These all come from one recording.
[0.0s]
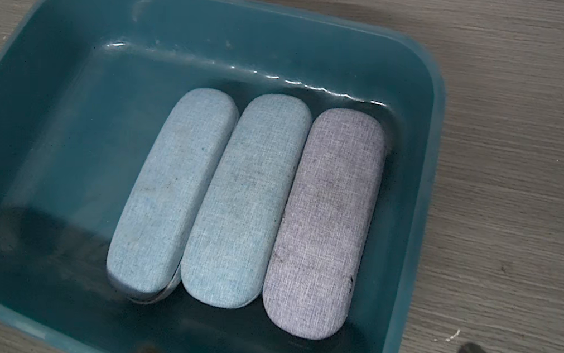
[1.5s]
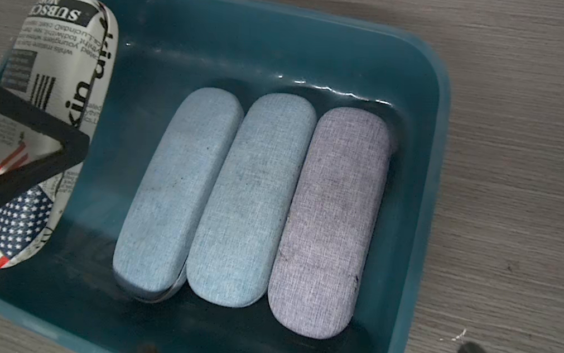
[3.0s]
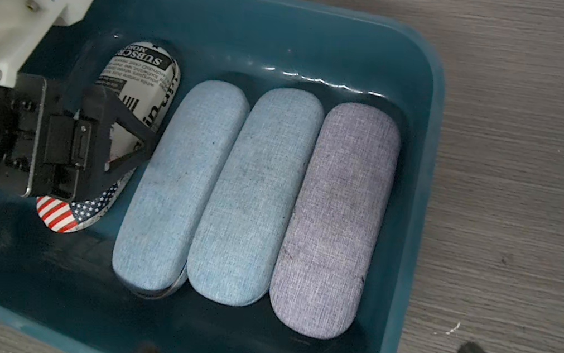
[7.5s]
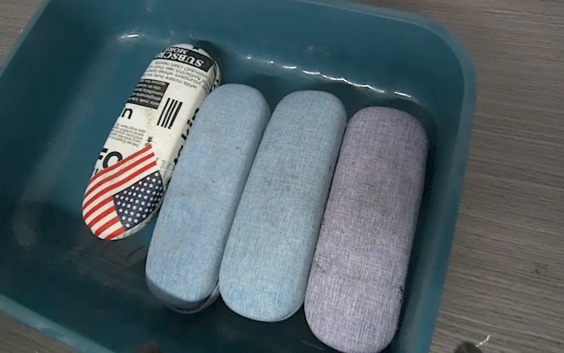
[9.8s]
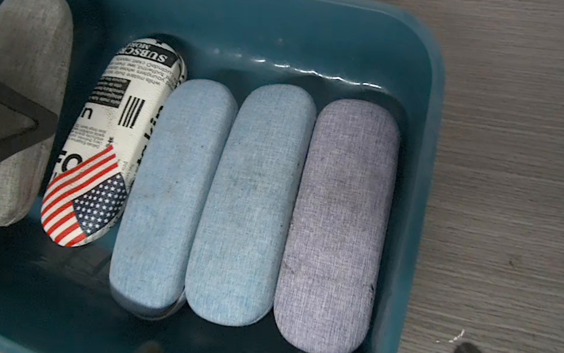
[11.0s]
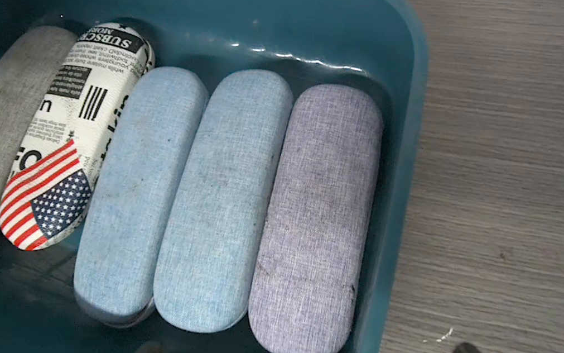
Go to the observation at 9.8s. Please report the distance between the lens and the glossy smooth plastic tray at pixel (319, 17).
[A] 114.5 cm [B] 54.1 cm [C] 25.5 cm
C
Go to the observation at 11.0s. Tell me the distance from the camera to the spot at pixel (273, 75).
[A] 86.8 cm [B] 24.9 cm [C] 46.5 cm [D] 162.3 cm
B
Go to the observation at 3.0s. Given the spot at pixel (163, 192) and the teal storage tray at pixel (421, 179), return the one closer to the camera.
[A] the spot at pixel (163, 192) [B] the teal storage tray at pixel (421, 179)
B
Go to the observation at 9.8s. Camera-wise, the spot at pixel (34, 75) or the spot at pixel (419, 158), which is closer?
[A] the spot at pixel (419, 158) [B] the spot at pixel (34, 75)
A
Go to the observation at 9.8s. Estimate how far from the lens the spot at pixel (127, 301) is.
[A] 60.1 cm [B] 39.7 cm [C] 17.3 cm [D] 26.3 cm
D
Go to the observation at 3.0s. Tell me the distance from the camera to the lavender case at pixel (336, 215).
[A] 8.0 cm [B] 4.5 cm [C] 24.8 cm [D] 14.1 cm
C
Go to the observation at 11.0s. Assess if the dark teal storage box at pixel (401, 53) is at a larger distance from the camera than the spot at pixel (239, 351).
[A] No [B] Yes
A
